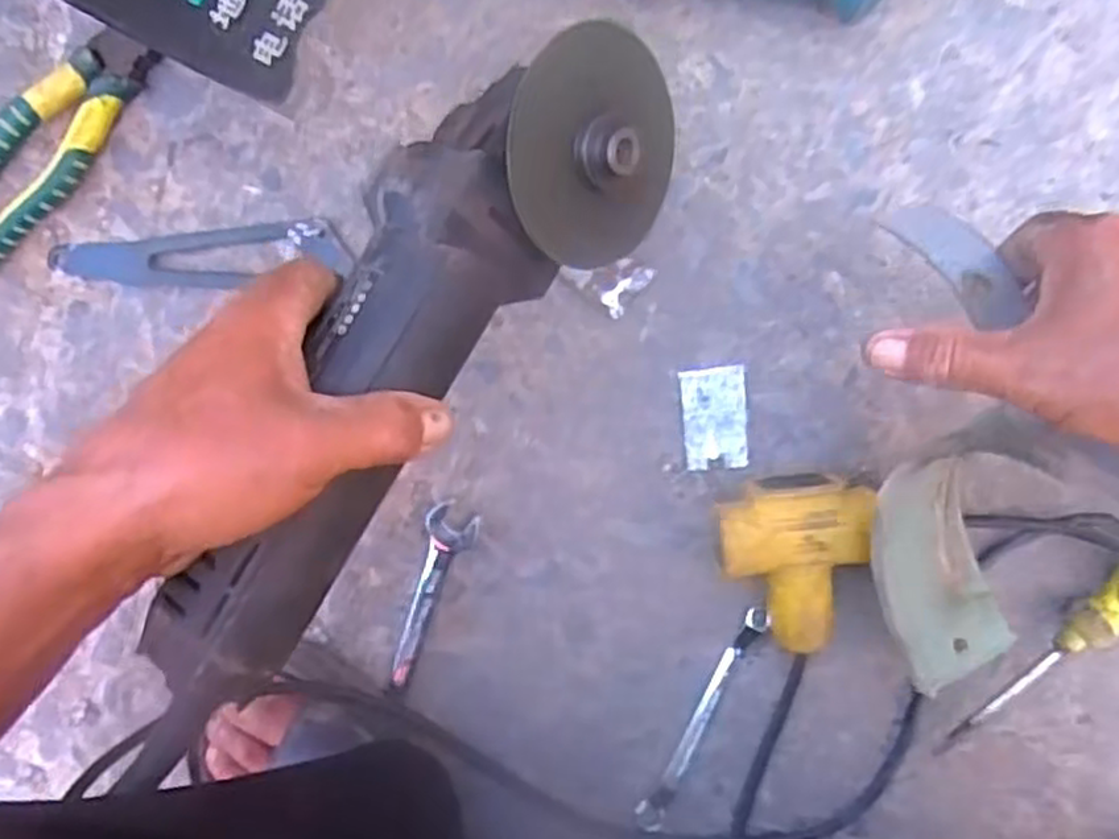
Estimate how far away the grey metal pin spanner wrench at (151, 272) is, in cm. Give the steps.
Opposite edges: (67, 274), (348, 246)
Physical size parallel to the image plane: about 15.7 cm
Apparent size = sqrt((348 - 67)^2 + (274 - 246)^2) = 282 px
Focal length: about 920 px
Distance from the camera = focal length * physical size / apparent size = 920 * 15.7 / 282 = 51.2 cm
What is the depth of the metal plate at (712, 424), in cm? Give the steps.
Opposite edges: (712, 366), (720, 468)
Physical size parallel to the image plane: about 5.5 cm
Apparent size = sqrt((720 - 712)^2 + (468 - 366)^2) = 102 px
Distance from the camera = focal length * physical size / apparent size = 920 * 5.5 / 102 = 49.6 cm
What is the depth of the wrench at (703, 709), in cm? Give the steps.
Opposite edges: (761, 607), (642, 828)
Physical size parallel to the image plane: about 13.6 cm
Apparent size = sqrt((761 - 642)^2 + (828 - 607)^2) = 251 px
Distance from the camera = focal length * physical size / apparent size = 920 * 13.6 / 251 = 49.8 cm
